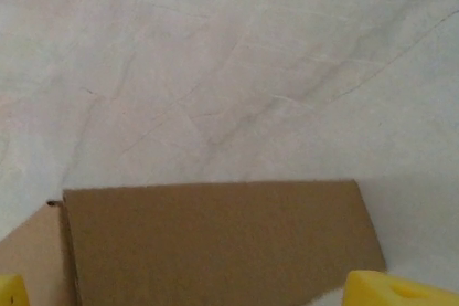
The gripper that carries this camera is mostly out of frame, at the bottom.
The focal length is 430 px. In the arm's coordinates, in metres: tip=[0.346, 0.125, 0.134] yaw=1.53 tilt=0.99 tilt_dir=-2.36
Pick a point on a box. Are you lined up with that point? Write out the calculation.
Box: pixel (136, 273)
Going straight down, the gripper lands at: (409, 246)
Gap right in the picture ≈ -0.013 m
Gap up in the picture ≈ 0.003 m
Picture right, in the arm's axes = (cos(yaw), sin(yaw)) = (cos(1.53), sin(1.53)) = (0.041, 0.999)
Picture up, in the arm's axes = (-sin(yaw), cos(yaw)) = (-0.999, 0.041)
Move = gap right · picture right + gap up · picture up = -0.013 · (0.041, 0.999) + 0.003 · (-0.999, 0.041) = (-0.004, -0.013) m
New position = tip + move = (0.346, 0.125) + (-0.004, -0.013) = (0.342, 0.112) m
Distance to move = √((-0.004)² + (-0.013)²) = 0.014 m
Lined up (within 0.02 m)? 0.014 < 0.02, so yes
